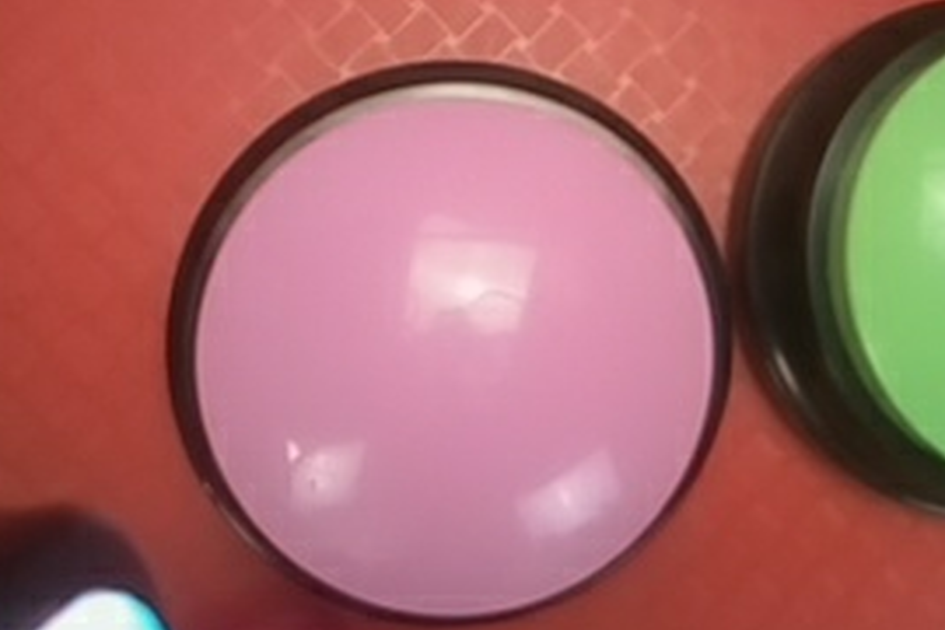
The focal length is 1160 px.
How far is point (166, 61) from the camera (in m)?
0.19
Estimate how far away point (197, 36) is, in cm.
19.0
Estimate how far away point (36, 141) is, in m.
0.18
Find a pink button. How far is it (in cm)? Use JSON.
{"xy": [453, 348], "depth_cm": 16.1}
